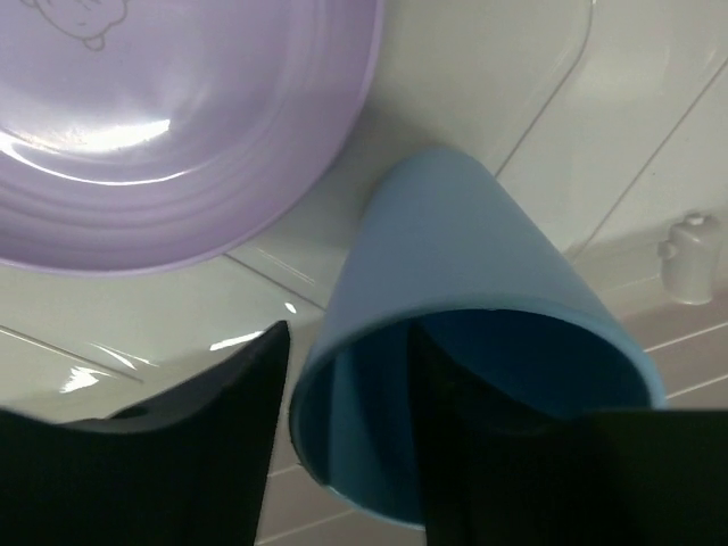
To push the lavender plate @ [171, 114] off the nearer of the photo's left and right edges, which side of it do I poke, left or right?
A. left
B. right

B

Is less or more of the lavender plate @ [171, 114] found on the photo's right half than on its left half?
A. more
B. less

B

